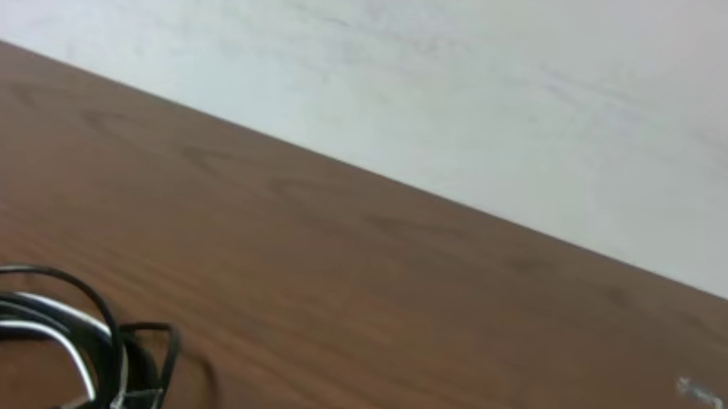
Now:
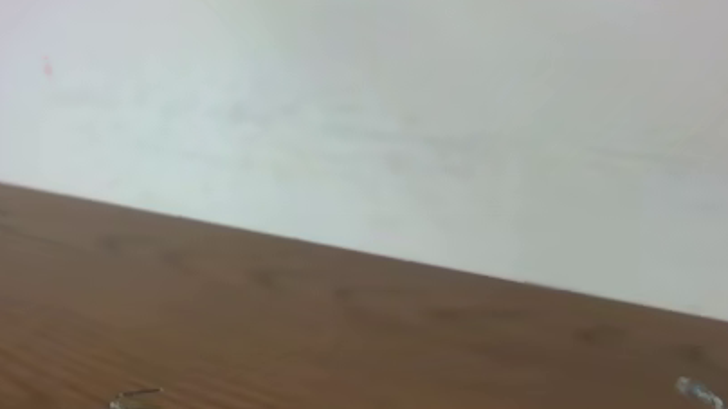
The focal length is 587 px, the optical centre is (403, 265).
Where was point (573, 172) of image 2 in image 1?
[534, 98]
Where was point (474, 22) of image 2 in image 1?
out of view
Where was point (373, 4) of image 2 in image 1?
out of view
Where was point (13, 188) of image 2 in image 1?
out of view
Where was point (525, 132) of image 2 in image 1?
[492, 48]
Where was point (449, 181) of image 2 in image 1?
[406, 87]
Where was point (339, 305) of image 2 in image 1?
[272, 197]
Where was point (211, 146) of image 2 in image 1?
[150, 4]
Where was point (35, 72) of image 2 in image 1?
out of view
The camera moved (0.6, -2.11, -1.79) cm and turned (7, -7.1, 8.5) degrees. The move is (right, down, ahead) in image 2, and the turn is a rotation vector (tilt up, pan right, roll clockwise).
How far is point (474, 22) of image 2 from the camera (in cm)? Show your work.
In image 1: out of view, so can't triangulate
Depth ~ 55.6 cm
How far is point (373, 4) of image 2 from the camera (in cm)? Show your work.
In image 1: out of view, so can't triangulate
Depth ~ 57.8 cm
